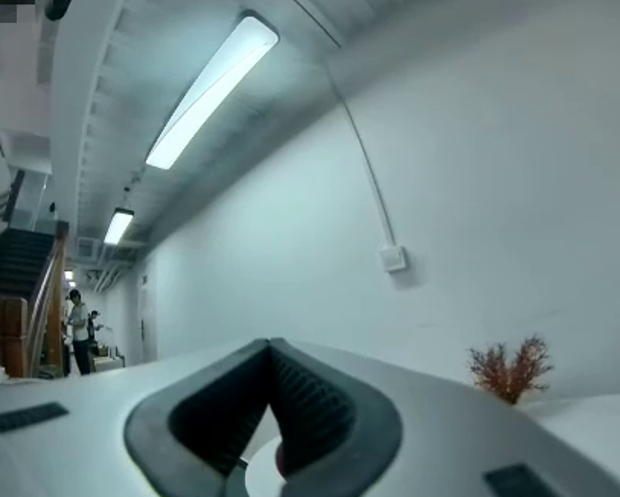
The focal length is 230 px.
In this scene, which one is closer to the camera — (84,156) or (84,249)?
(84,156)

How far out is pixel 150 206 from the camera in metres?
2.61

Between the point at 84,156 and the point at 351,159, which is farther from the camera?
the point at 84,156

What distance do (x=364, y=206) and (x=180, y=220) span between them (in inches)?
87.39

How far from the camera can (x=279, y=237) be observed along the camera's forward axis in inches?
53.32

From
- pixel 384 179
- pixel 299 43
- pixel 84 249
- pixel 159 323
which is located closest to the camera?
pixel 384 179

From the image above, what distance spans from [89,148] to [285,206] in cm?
191.4

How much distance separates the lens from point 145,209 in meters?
2.65

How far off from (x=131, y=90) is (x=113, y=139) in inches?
23.52

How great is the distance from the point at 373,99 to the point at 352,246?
29.23 inches

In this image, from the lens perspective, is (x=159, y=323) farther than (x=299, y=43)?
Yes

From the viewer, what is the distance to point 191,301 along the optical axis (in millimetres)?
2020

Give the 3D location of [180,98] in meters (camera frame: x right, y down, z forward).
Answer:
(-0.650, -0.778, 0.910)

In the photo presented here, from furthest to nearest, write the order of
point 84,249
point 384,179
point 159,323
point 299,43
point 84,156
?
1. point 84,249
2. point 159,323
3. point 84,156
4. point 299,43
5. point 384,179

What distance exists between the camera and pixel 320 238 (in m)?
1.17

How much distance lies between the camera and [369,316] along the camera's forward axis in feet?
3.24

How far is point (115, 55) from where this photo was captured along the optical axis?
763mm

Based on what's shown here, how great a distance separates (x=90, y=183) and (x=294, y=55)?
2514 mm

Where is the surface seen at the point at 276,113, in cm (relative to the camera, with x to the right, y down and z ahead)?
(-21.8, -97.6, 147.7)

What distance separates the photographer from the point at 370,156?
1027 millimetres

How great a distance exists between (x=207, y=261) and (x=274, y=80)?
1.56m

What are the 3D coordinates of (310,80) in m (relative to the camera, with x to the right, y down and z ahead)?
(0.037, -1.107, 1.293)

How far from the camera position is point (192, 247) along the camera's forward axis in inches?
82.40
